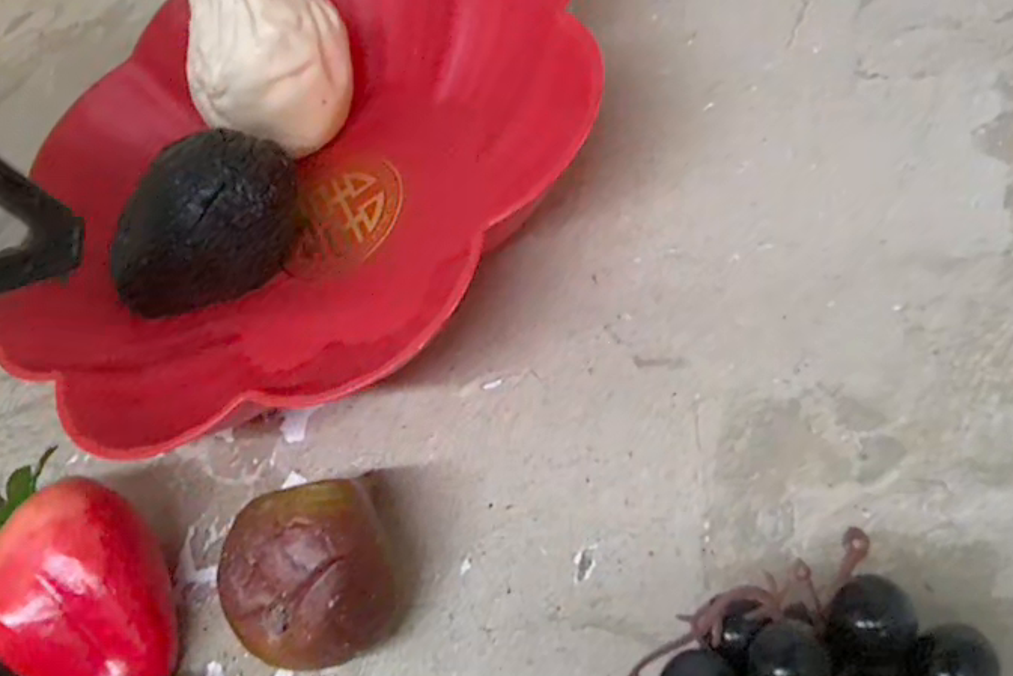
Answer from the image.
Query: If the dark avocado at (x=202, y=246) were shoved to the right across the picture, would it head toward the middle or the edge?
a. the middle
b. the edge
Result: a
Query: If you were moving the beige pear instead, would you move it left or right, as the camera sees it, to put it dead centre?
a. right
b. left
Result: a
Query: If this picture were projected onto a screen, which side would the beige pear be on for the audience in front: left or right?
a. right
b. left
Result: b
